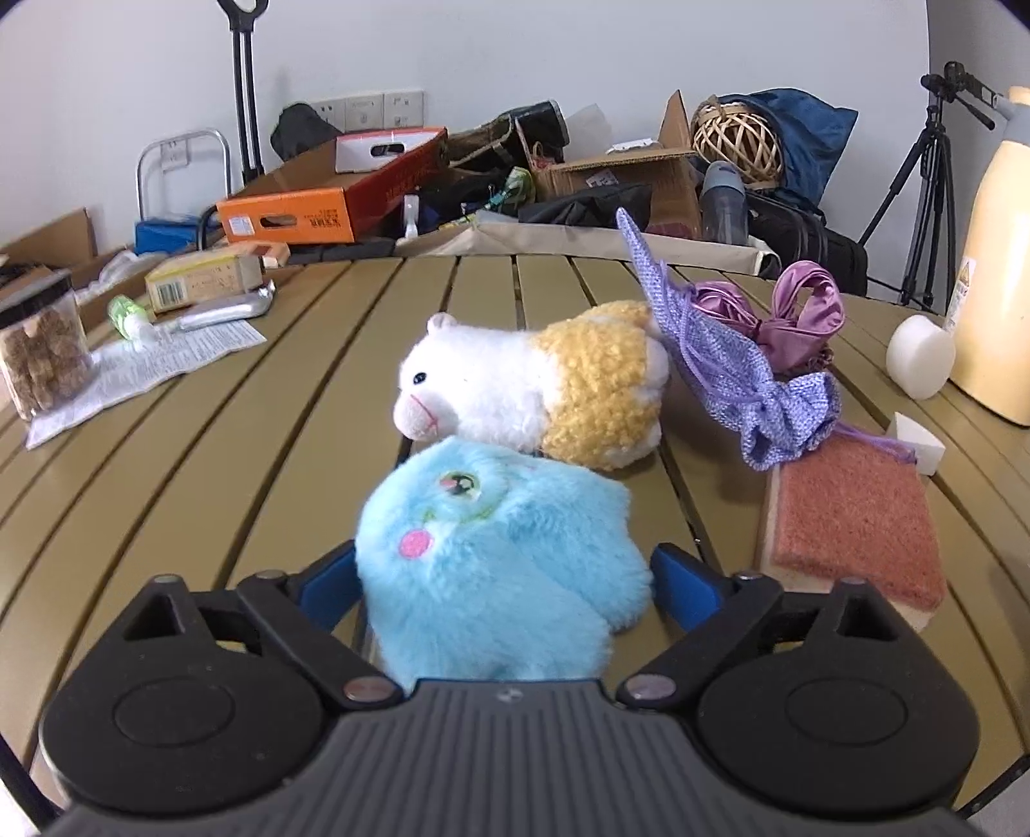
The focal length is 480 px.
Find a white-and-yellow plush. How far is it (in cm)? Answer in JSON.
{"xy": [535, 387], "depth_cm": 18.1}
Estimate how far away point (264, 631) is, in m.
0.072
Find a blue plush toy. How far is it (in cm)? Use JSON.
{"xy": [503, 567], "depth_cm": 11.5}
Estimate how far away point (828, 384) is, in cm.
15.4
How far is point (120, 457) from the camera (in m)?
0.204
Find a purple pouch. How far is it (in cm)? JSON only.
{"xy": [741, 374], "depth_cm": 16.7}
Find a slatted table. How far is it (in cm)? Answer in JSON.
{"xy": [194, 483], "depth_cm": 19.1}
